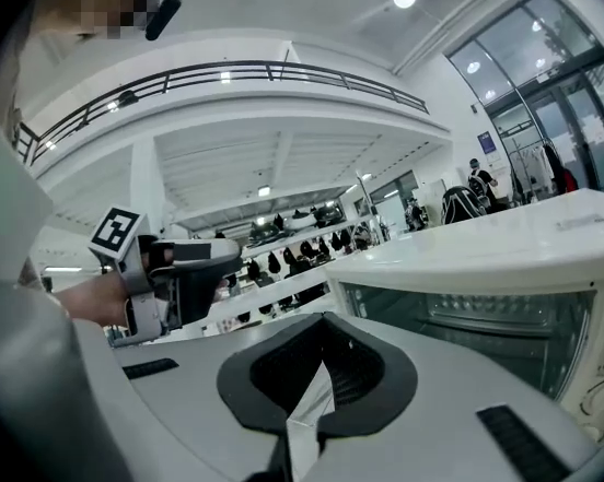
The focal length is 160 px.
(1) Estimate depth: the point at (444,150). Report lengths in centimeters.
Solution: I'd say 267.4 cm.
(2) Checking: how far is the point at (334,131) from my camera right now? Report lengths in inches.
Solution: About 86.7 in.
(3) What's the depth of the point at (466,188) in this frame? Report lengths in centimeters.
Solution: 89.2 cm from the camera.
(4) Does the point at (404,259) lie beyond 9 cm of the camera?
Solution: Yep.
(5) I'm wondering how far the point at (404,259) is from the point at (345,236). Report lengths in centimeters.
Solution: roughly 205.0 cm
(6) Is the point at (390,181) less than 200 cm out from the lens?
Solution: Nope.
